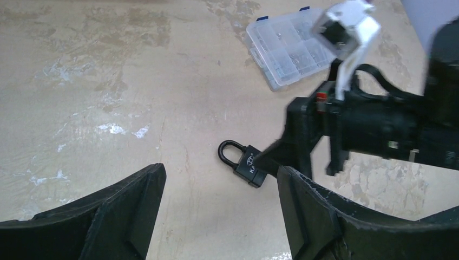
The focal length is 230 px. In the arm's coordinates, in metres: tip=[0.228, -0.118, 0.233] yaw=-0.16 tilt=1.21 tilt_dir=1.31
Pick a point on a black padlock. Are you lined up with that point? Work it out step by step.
Black padlock: at (244, 169)
Going straight down, the gripper lands at: (185, 197)
Offset right in the picture ≈ 0.085 m
Offset up in the picture ≈ 0.044 m
Picture right, in the arm's axes = (cos(yaw), sin(yaw)) = (cos(-0.16), sin(-0.16)) = (0.987, -0.159)
Picture up, in the arm's axes = (-sin(yaw), cos(yaw)) = (0.159, 0.987)
Move = offset right * picture right + offset up * picture up = 0.085 * (0.987, -0.159) + 0.044 * (0.159, 0.987) = (0.091, 0.030) m
New position = tip + move = (0.228, -0.118) + (0.091, 0.030) = (0.319, -0.088) m
Length of the move = sqrt(0.091^2 + 0.030^2) = 0.096 m
Lined up (within 0.02 m)? 0.096 >= 0.02, so no
